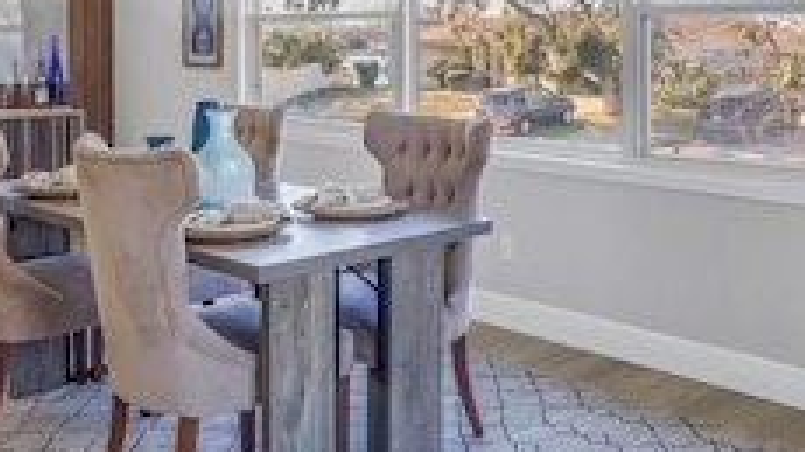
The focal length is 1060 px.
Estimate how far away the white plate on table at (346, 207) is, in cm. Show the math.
Opposite edges: (299, 210), (407, 207)
Physical size: about 32.8 cm
Size in pixels = sqrt((407 - 299)^2 + (210 - 207)^2) = 108 px
Distance = focal length * physical size / size in pixels = 1060 * 32.8 / 108 = 321.9 cm
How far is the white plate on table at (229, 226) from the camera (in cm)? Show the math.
Opposite edges: (185, 227), (286, 227)
Physical size: about 28.2 cm
Size in pixels = 286 - 185 = 101 px
Distance = focal length * physical size / size in pixels = 1060 * 28.2 / 101 = 296.0 cm
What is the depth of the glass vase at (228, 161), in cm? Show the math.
Opposite edges: (216, 103), (229, 205)
Physical size: about 33.1 cm
Size in pixels = sqrt((229 - 216)^2 + (205 - 103)^2) = 103 px
Distance = focal length * physical size / size in pixels = 1060 * 33.1 / 103 = 340.6 cm
